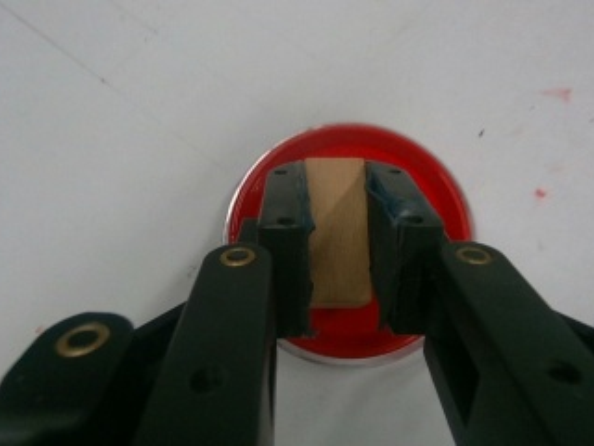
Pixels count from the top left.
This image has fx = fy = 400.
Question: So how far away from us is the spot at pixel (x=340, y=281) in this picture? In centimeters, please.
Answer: I'd say 10.2 centimeters.

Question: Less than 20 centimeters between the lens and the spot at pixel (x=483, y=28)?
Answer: yes

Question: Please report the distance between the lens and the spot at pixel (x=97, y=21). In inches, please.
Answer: The camera is 6.8 inches from the spot at pixel (x=97, y=21).

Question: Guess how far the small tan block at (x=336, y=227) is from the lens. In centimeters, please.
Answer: Somewhere near 10.3 centimeters.

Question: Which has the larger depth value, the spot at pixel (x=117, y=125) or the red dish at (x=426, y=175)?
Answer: The spot at pixel (x=117, y=125) lies farther out.

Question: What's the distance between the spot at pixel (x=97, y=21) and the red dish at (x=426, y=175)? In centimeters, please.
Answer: Estimated: 15.2 centimeters.

